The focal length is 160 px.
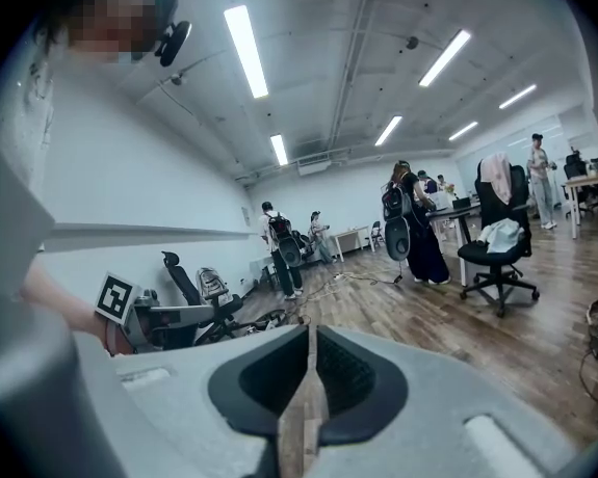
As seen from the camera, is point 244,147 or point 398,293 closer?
point 398,293

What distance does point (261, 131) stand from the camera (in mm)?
3168

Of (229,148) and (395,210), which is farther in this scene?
(229,148)

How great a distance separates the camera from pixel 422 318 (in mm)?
986

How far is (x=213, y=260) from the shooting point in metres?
2.602

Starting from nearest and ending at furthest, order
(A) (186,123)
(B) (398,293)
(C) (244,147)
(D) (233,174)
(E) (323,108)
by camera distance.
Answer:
(B) (398,293), (A) (186,123), (E) (323,108), (C) (244,147), (D) (233,174)

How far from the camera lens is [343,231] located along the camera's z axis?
4.846m

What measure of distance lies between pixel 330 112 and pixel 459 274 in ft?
13.121

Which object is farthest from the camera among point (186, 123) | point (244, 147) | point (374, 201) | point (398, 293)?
point (374, 201)

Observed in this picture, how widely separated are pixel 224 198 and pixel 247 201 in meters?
1.529

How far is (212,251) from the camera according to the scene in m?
2.655

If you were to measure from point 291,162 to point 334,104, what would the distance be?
190.6cm

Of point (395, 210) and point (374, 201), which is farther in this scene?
point (374, 201)

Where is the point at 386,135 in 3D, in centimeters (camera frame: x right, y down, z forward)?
(223.4, -276.8, 336.7)

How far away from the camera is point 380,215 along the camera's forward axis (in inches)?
187.42

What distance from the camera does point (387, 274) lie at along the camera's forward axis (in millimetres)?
2203

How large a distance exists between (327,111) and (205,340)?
4.823 meters

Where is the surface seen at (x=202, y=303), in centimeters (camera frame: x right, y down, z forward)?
(-105.4, 68.5, 149.3)

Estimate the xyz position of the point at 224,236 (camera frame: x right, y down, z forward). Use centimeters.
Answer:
(-159.0, -6.3, 320.7)

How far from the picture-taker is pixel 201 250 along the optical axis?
235.1 centimetres

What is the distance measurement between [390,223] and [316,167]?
3784 millimetres

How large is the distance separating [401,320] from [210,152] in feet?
13.955

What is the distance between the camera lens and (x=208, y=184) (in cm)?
291.8
